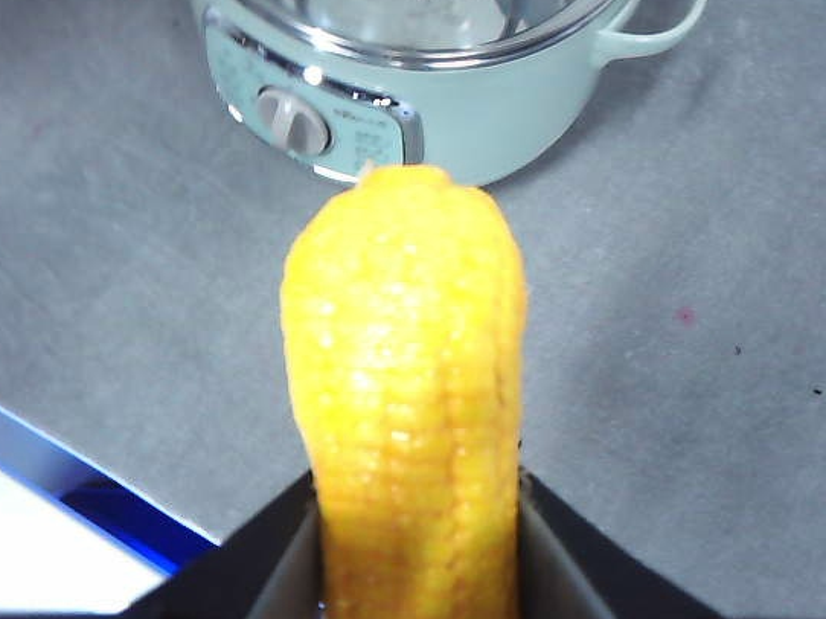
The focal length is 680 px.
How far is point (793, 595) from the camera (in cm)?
38.8
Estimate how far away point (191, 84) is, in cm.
43.8
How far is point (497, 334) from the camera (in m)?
0.103
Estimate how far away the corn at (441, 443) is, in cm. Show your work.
True span ~ 3.3 cm
Opposite edges: (306, 448), (518, 441)
Apparent span = sqrt((518 - 306)**2 + (448 - 441)**2) = 212 px
Depth = focal length * true span / apparent span = 680 * 3.3 / 212 = 10.6 cm
